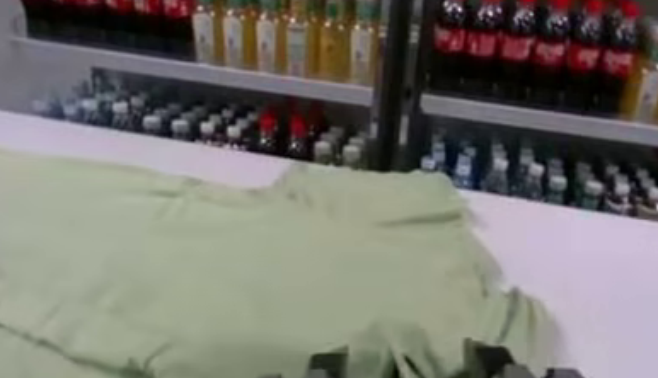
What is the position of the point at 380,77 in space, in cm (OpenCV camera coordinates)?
(11.0, -22.8, 118.3)

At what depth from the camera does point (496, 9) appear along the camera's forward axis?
119.0 cm

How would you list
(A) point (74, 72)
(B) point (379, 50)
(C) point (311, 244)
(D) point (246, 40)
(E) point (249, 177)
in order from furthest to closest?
(A) point (74, 72) → (D) point (246, 40) → (B) point (379, 50) → (E) point (249, 177) → (C) point (311, 244)

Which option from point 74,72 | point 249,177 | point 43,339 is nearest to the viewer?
point 43,339

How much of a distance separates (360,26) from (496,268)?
3.087 ft

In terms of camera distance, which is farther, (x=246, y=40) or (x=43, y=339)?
(x=246, y=40)

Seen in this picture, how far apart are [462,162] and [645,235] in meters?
0.85

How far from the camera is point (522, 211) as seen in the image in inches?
20.41

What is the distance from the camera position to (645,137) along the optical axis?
1144 mm

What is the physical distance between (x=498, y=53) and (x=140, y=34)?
82.7cm

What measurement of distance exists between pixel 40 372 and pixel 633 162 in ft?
4.68

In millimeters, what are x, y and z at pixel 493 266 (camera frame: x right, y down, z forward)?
(127, 59, 420)

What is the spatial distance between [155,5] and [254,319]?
1178 millimetres

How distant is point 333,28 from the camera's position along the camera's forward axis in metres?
1.29

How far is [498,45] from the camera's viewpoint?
1.21m

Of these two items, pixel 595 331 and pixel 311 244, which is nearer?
pixel 595 331

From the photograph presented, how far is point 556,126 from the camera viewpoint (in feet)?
3.89

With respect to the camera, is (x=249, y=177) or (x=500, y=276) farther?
(x=249, y=177)

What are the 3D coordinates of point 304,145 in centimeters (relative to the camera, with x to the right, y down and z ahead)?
(-5.4, -10.1, 137.8)

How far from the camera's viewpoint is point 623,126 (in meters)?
1.15

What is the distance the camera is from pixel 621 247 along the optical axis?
46.1 centimetres

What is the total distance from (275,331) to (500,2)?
1.06m

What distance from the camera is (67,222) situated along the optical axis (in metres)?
0.45
